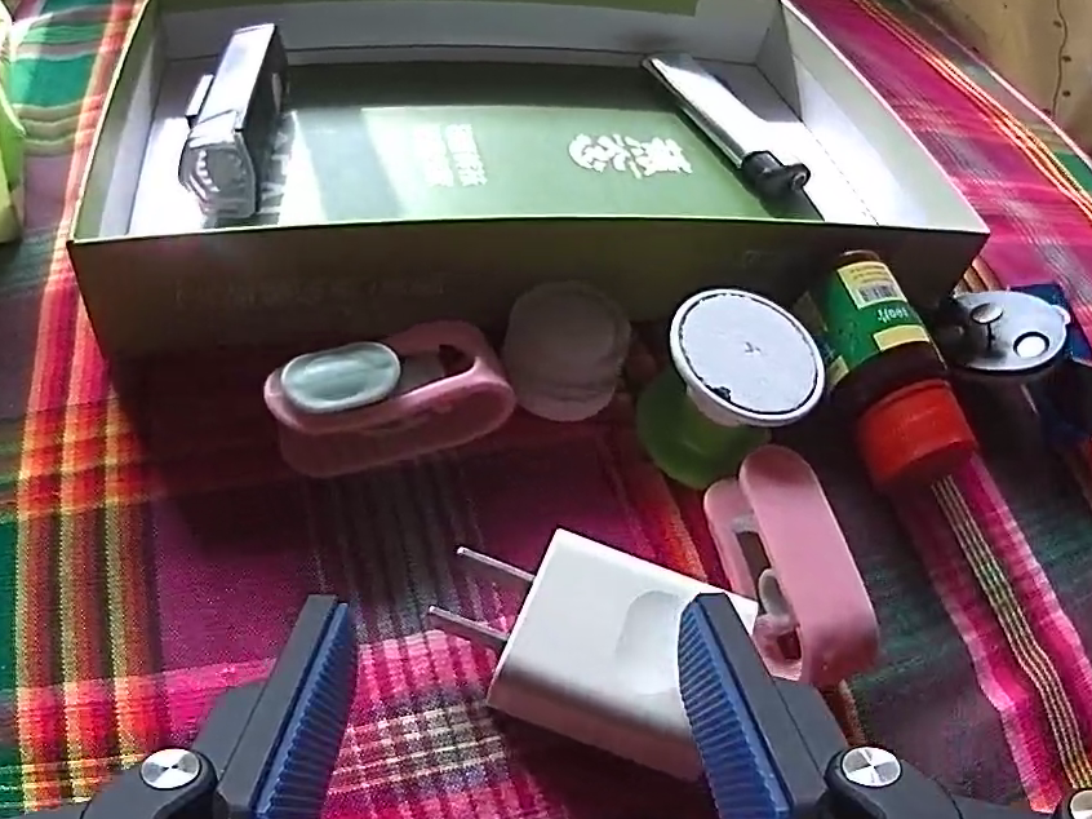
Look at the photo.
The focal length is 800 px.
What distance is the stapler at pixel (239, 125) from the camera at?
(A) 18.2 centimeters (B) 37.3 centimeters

(A)

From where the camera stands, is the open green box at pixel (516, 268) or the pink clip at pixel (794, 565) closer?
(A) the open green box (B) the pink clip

(B)

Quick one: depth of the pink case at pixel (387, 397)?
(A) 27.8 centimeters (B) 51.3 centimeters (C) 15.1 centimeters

(C)

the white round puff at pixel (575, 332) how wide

2.6 centimeters

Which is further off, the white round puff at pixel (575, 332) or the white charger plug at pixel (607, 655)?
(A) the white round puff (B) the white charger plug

(A)

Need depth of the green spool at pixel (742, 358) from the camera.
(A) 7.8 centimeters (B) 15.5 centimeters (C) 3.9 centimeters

(B)

